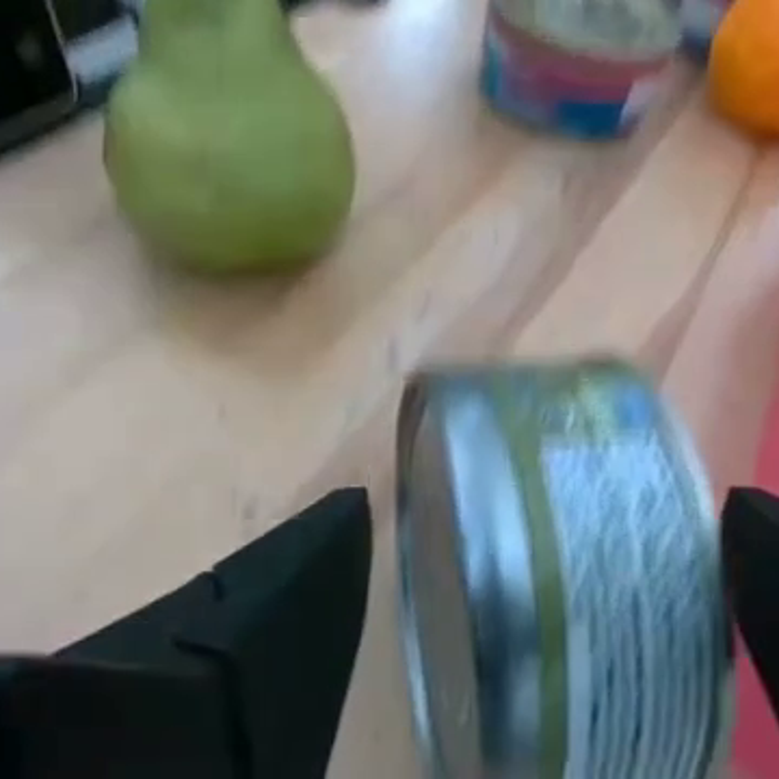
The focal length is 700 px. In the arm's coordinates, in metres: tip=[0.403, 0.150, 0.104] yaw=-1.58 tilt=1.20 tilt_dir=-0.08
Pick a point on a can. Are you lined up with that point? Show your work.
Can: at (559, 568)
Where the gripper would land if lowered vertically: (542, 509)
Gap right in the picture ≈ -0.001 m
Gap up in the picture ≈ -0.016 m
Picture right, in the arm's axes = (cos(yaw), sin(yaw)) = (cos(-1.58), sin(-1.58)) = (-0.009, -1.000)
Picture up, in the arm's axes = (-sin(yaw), cos(yaw)) = (1.000, -0.009)
Move = gap right * picture right + gap up * picture up = -0.001 * (-0.009, -1.000) + (-0.016) * (1.000, -0.009) = (-0.016, 0.001) m
Goal = tip + move = (0.403, 0.150) + (-0.016, 0.001) = (0.387, 0.151) m
Distance to move = sqrt((-0.016)^2 + 0.001^2) = 0.016 m
Lined up (within 0.02 m)? 0.016 < 0.02, so yes
